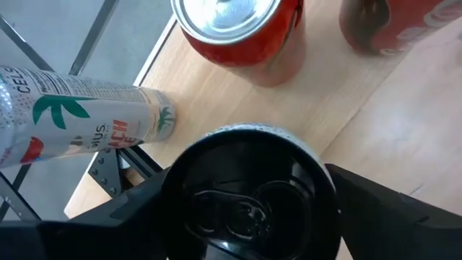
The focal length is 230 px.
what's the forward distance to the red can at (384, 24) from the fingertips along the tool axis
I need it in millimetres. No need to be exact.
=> approx. 45 millimetres
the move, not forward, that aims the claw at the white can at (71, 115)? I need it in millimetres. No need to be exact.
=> left 105 millimetres and up 18 millimetres
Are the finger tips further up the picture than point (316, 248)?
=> yes
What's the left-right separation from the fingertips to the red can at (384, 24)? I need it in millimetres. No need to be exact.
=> right 74 millimetres
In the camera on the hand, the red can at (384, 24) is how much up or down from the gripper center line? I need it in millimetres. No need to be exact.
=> up 67 millimetres
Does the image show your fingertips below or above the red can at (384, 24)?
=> below
